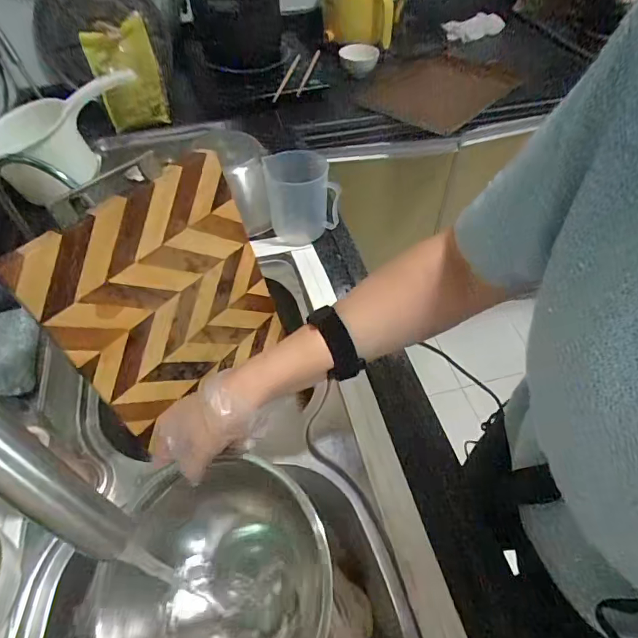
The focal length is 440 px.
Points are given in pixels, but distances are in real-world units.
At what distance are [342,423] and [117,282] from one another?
28.9 centimetres

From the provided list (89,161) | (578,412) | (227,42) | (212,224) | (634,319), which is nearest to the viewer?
(634,319)

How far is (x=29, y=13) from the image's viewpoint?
768 millimetres

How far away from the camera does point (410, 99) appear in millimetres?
1046

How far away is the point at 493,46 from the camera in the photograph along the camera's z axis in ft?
3.553

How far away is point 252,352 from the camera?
25.81 inches

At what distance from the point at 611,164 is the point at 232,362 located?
517mm

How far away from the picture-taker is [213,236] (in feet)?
1.750

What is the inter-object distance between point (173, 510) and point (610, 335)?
39.1 centimetres

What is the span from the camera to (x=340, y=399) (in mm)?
507

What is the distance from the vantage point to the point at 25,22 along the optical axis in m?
0.790

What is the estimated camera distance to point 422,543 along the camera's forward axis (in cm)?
41.4

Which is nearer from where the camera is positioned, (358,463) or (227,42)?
(358,463)

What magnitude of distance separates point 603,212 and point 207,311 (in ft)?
1.475

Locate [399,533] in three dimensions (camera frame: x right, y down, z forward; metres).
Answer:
(0.078, 0.206, 0.421)

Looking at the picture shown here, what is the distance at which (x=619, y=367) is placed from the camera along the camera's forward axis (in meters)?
0.214

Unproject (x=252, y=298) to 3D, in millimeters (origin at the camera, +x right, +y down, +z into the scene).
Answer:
(-95, -29, 621)

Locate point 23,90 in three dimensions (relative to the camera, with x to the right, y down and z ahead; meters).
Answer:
(-0.575, -0.444, 0.852)

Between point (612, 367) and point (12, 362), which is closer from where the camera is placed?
point (612, 367)

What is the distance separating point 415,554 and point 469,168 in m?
0.930

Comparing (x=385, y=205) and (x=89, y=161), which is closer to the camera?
(x=89, y=161)

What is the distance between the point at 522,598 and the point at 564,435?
29.5cm

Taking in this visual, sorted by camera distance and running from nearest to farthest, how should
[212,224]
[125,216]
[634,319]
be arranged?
1. [634,319]
2. [125,216]
3. [212,224]
